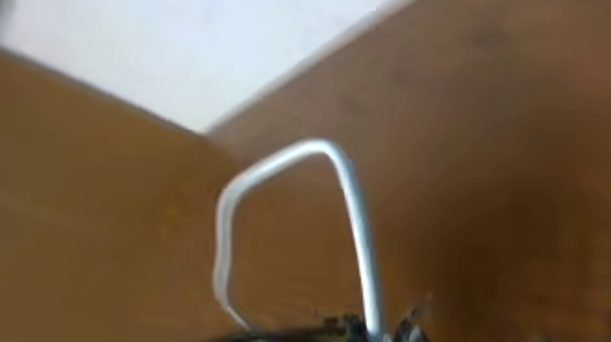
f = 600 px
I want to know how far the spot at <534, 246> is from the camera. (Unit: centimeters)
Depth: 34.4 cm.

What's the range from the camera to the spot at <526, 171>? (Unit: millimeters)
The spot at <526, 171> sits about 374 mm away.

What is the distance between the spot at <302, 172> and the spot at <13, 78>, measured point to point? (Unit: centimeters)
I'd say 57.3 cm.

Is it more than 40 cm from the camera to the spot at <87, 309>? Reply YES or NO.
YES

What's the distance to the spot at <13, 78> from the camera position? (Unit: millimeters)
I'd estimate 989 mm.

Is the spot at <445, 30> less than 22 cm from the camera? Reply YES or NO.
NO

